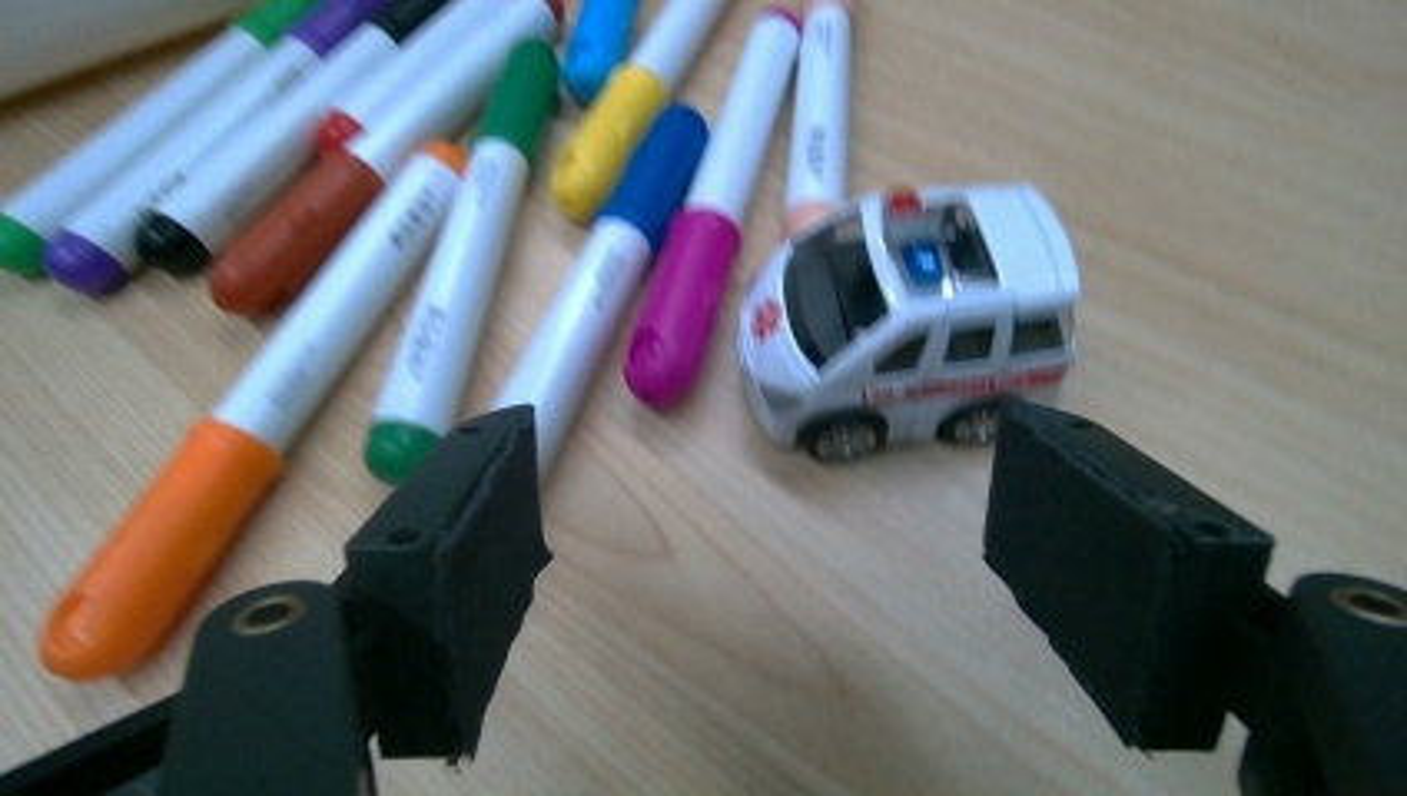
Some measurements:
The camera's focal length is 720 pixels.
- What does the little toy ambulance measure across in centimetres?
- 6.1 cm
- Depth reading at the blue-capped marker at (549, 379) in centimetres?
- 14.3 cm
